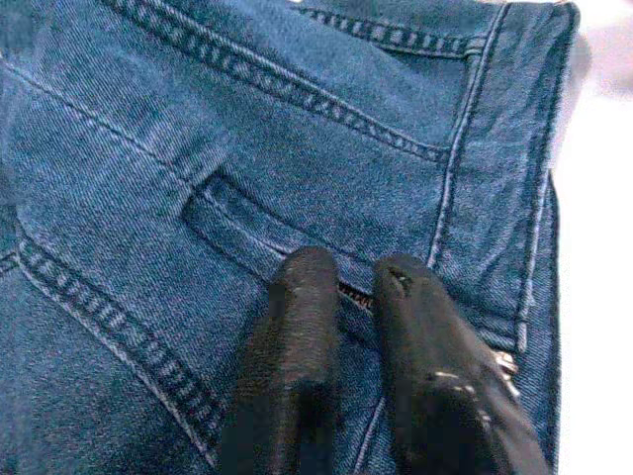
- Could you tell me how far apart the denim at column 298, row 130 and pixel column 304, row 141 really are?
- roughly 0.4 cm
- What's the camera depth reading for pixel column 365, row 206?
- roughly 11.8 cm
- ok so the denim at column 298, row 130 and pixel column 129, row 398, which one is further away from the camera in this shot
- the denim at column 298, row 130
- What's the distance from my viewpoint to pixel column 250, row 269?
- roughly 10.4 cm
